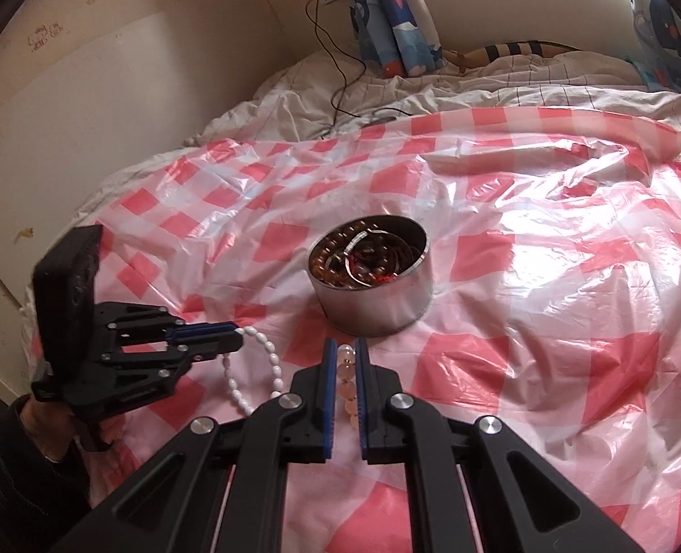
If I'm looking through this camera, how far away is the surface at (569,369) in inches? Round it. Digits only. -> 5
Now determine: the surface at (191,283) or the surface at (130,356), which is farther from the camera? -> surface at (191,283)
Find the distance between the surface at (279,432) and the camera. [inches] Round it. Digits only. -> 3
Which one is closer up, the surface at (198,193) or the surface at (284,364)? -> surface at (284,364)
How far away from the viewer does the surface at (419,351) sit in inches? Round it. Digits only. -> 7
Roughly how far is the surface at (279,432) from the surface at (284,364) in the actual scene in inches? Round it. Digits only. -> 6
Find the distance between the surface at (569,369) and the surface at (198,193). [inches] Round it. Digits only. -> 22
